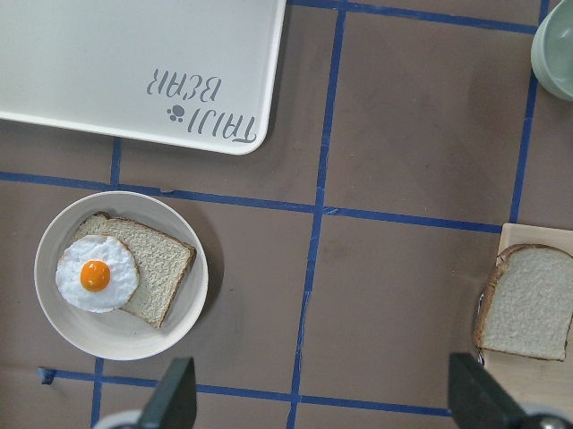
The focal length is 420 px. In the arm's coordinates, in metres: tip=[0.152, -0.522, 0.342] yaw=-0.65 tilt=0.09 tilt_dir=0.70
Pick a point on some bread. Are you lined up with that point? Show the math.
Bread: at (524, 319)
Where the gripper would land: (294, 255)
Offset right in the image ≈ 0.277 m
Offset up in the image ≈ -0.085 m
Image right, in the arm's axes = (cos(yaw), sin(yaw)) = (cos(-0.65), sin(-0.65)) = (0.796, -0.605)
Image up, in the arm's axes = (-sin(yaw), cos(yaw)) = (0.605, 0.796)
Move = offset right × image right + offset up × image up = 0.277 × (0.796, -0.605) + (-0.085) × (0.605, 0.796) = (0.169, -0.235) m
New position = tip + move = (0.152, -0.522) + (0.169, -0.235) = (0.321, -0.757) m
Distance to move = √(0.169² + (-0.235)²) = 0.289 m
Lined up (within 0.02 m)? 0.289 ≥ 0.02, so no
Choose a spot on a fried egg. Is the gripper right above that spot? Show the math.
Fried egg: at (96, 272)
Where the gripper would land: (294, 255)
Offset right in the image ≈ -0.227 m
Offset up in the image ≈ -0.009 m
Image right, in the arm's axes = (cos(yaw), sin(yaw)) = (cos(-0.65), sin(-0.65)) = (0.796, -0.605)
Image up, in the arm's axes = (-sin(yaw), cos(yaw)) = (0.605, 0.796)
Move = offset right × image right + offset up × image up = -0.227 × (0.796, -0.605) + (-0.009) × (0.605, 0.796) = (-0.186, 0.130) m
New position = tip + move = (0.152, -0.522) + (-0.186, 0.130) = (-0.034, -0.392) m
Distance to move = √((-0.186)² + 0.130²) = 0.227 m
Lined up (within 0.02 m)? 0.227 ≥ 0.02, so no
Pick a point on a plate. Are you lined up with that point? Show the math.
Plate: at (116, 335)
Where the gripper would land: (294, 255)
Offset right in the image ≈ -0.220 m
Offset up in the image ≈ -0.093 m
Image right, in the arm's axes = (cos(yaw), sin(yaw)) = (cos(-0.65), sin(-0.65)) = (0.796, -0.605)
Image up, in the arm's axes = (-sin(yaw), cos(yaw)) = (0.605, 0.796)
Move = offset right × image right + offset up × image up = -0.220 × (0.796, -0.605) + (-0.093) × (0.605, 0.796) = (-0.231, 0.059) m
New position = tip + move = (0.152, -0.522) + (-0.231, 0.059) = (-0.079, -0.463) m
Distance to move = √((-0.231)² + 0.059²) = 0.238 m
Lined up (within 0.02 m)? 0.238 ≥ 0.02, so no
